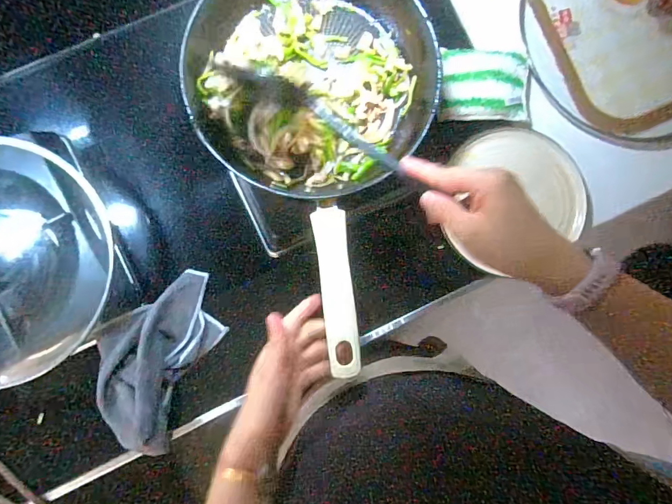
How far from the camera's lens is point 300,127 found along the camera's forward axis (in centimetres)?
45.8

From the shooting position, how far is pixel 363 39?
0.482 metres

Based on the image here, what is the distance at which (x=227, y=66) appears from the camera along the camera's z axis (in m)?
0.456

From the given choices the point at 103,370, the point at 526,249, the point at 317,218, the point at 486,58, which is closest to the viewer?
the point at 526,249

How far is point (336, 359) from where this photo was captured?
41.6 centimetres

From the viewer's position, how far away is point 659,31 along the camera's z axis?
553 mm

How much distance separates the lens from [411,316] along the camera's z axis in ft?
1.780

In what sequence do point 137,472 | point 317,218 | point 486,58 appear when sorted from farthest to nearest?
point 137,472, point 486,58, point 317,218

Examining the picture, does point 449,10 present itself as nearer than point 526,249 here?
No

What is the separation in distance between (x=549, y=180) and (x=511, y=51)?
0.183 metres

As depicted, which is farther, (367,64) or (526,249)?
(367,64)

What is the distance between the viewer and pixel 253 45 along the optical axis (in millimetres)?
472

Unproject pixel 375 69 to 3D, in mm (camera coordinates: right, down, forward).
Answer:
(46, -210, 483)

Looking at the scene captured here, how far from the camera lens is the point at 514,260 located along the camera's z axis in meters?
0.317

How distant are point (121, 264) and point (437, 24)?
1.736 ft

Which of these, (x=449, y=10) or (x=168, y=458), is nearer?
(x=449, y=10)

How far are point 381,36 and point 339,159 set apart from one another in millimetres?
153

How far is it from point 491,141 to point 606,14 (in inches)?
9.36

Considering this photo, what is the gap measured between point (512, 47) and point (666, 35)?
0.201m

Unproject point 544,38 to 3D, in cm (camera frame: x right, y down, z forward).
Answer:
(28.3, -28.8, 56.6)

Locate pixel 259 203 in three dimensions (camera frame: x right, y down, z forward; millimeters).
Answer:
(-99, -62, 538)

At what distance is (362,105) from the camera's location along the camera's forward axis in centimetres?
47.6

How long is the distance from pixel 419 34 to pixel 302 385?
40.7cm
